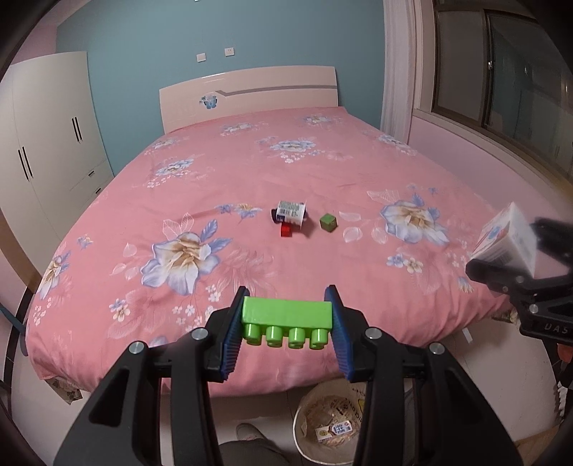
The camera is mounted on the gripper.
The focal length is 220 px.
How far does the camera sit from the pink bed at <251, 172>?
Options: 20.9 inches | 32.0 inches
32.0 inches
Is pixel <164, 93> farther from the camera than pixel <321, 352>?
Options: No | Yes
Yes
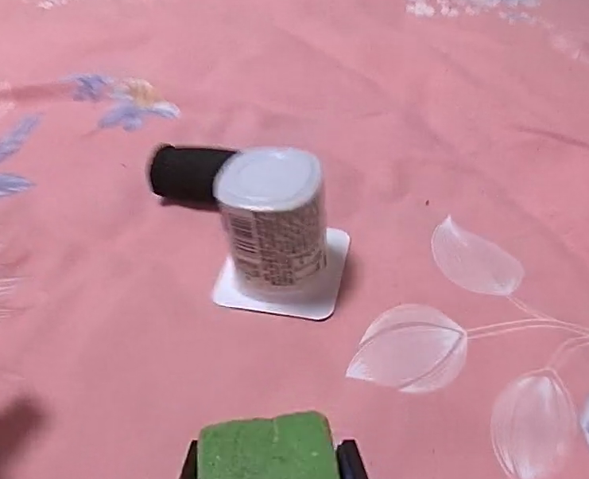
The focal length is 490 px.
How far does the camera sit from pixel <120, 376>?
Options: 4.5 inches | 8.1 inches
8.1 inches
Is pixel <557, 169> farther from the camera than pixel <254, 299>?
Options: No | Yes
Yes
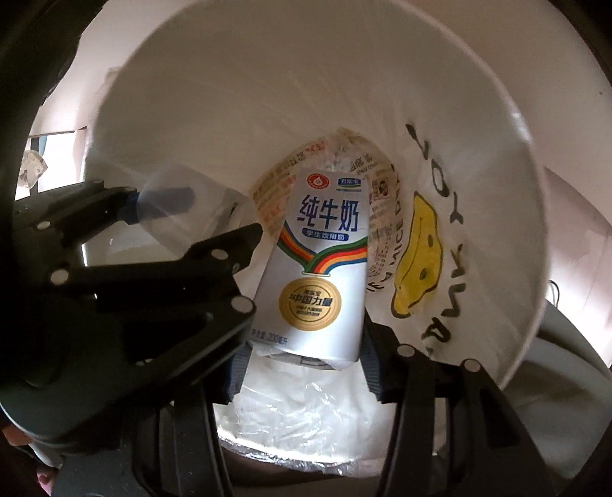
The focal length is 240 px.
How far does the camera sit from the white milk carton at <321, 268>?
Options: 4.4 inches | 2.7 inches
4.4 inches
Is pixel <227, 367> farther from the camera than pixel <335, 176>?
Options: Yes | No
No
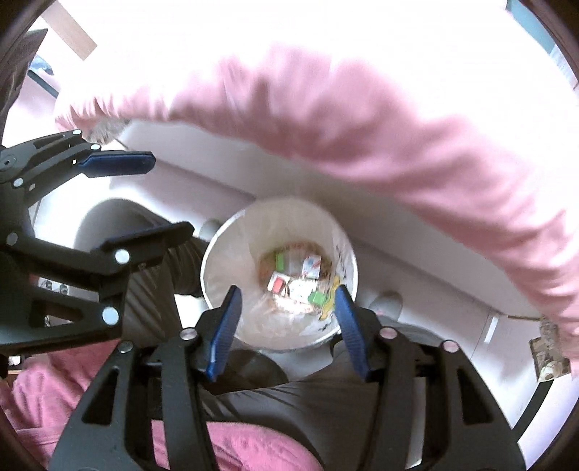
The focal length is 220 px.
How far does the camera sit from pixel <443, 154>?
Options: 3.7 inches | 7.7 inches
3.7 inches
Is the white bin at <232, 232> farther from the camera than pixel <430, 272>?
Options: Yes | No
No
